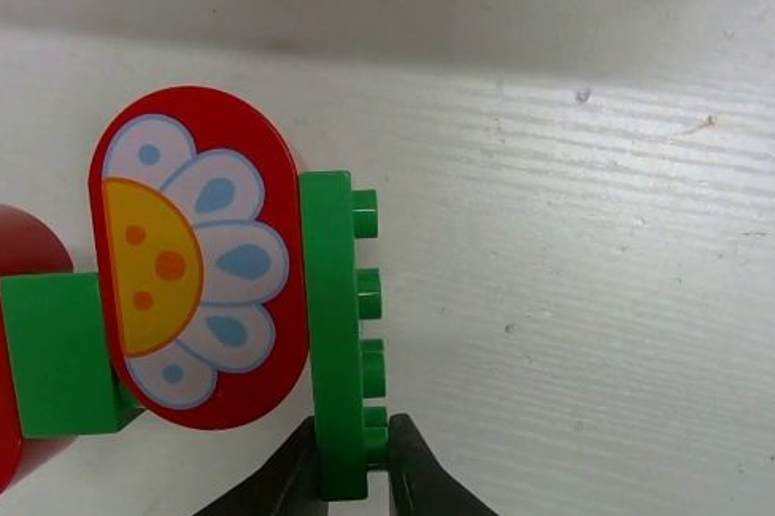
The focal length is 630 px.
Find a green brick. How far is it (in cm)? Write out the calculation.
Pixel: (69, 391)
Opposite edges: (58, 273), (84, 434)
Size in the image = √((84 - 58)² + (434 - 273)²) = 163 px
Actual size ≈ 3.1 cm
Distance from the camera = focal length × actual size / size in the image = 630 × 3.1 / 163 = 12.0 cm
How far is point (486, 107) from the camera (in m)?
0.166
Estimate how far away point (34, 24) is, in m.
0.177
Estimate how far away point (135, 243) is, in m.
0.114
